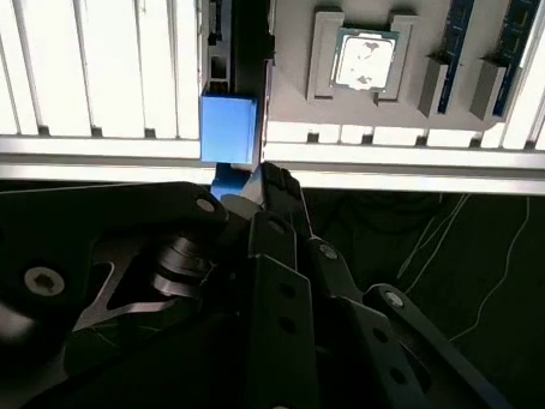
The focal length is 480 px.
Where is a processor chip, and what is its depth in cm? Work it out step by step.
Pixel: (364, 50)
Edge pixels: (359, 89), (369, 30)
Apparent span = sqrt((369 - 359)^2 + (89 - 30)^2) = 60 px
Actual span: about 3.6 cm
Distance = focal length * actual span / apparent span = 480 * 3.6 / 60 = 28.8 cm
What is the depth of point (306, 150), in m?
0.353
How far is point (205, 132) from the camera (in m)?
0.182
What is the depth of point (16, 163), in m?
0.361
